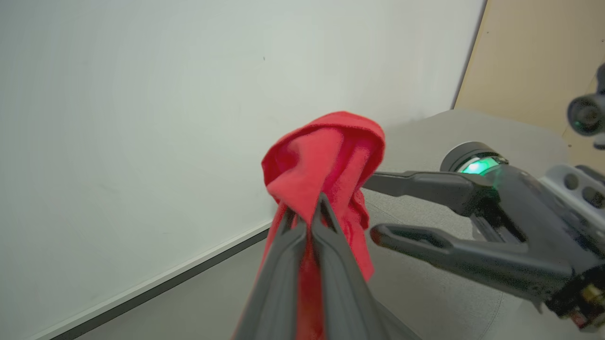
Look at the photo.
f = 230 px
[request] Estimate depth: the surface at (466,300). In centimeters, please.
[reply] 40.3cm
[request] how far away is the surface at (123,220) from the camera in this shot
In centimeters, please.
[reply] 52.3cm
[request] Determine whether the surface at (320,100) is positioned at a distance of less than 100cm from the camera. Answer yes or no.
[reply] Yes
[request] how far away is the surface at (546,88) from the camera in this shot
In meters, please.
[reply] 1.008m
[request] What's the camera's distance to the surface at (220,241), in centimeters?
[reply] 73.5cm
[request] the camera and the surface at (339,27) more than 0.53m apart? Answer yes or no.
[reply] Yes
